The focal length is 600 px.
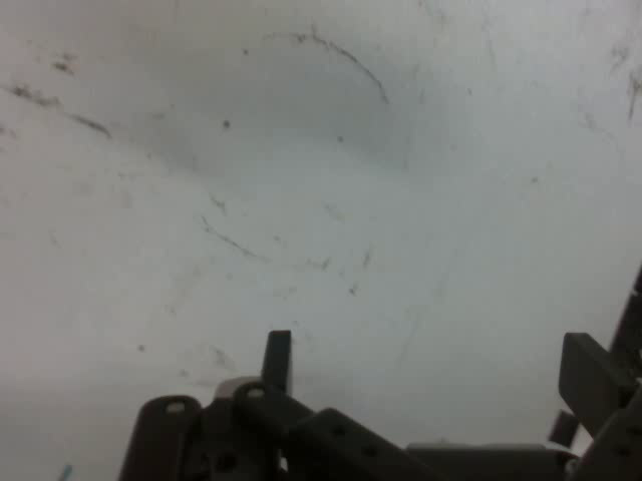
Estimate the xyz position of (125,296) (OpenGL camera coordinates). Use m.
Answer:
(-0.096, -0.028, -0.300)

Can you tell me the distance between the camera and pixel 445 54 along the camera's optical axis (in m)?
0.305

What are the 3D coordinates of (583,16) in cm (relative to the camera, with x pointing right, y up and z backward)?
(13.3, 11.4, -31.0)

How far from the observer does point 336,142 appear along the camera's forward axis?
0.995ft

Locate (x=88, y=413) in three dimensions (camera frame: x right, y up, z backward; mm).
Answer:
(-116, -87, -305)

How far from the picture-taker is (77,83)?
0.937 ft

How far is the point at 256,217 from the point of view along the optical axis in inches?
11.91

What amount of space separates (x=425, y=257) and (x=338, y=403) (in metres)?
0.089

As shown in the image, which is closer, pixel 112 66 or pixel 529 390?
pixel 112 66

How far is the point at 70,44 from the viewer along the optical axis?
28.3 centimetres

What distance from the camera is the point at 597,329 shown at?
33.3 centimetres

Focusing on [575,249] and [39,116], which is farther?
[575,249]

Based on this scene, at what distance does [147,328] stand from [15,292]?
64 millimetres

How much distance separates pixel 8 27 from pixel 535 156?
0.261 metres

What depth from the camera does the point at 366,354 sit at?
12.52 inches

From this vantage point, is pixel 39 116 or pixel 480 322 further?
pixel 480 322

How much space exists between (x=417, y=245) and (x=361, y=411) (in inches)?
3.66

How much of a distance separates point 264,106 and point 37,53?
0.106 m

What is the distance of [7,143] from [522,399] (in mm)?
291

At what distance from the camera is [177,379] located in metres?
0.308

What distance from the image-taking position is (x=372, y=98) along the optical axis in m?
0.303
